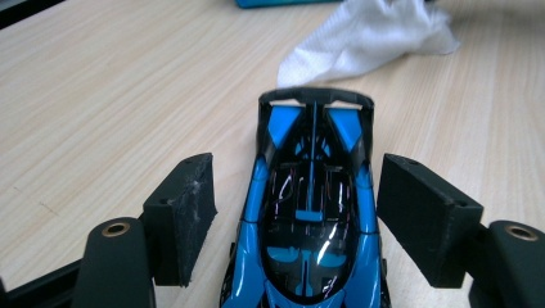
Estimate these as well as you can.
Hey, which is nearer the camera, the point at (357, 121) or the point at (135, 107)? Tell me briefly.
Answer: Pretty sure it's the point at (357, 121).
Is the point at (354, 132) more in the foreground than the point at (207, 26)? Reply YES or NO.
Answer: YES
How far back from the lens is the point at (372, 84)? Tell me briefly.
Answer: It's 226 millimeters away.
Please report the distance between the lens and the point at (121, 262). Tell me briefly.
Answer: Depth: 53 millimeters.
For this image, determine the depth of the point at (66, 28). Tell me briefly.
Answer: Its depth is about 316 millimeters.
